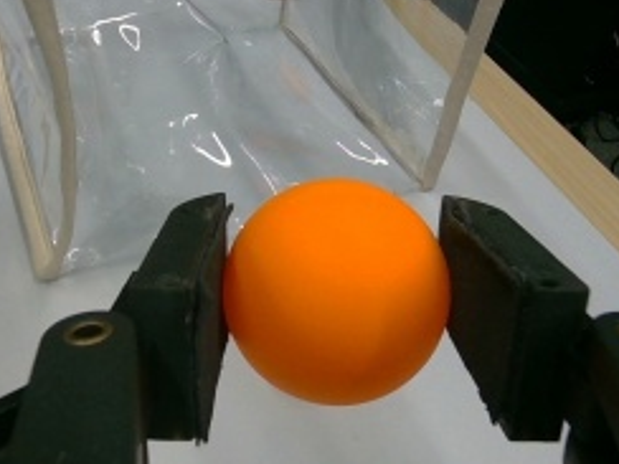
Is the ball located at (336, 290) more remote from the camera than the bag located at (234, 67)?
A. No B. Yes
A
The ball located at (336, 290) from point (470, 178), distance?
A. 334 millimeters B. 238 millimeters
A
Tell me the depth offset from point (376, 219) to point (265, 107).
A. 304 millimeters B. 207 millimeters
A
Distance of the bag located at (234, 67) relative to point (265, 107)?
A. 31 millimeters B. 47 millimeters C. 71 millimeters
B
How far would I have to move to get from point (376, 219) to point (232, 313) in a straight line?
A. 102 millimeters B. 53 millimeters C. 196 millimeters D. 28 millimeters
D
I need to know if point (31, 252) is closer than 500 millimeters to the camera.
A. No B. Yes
B
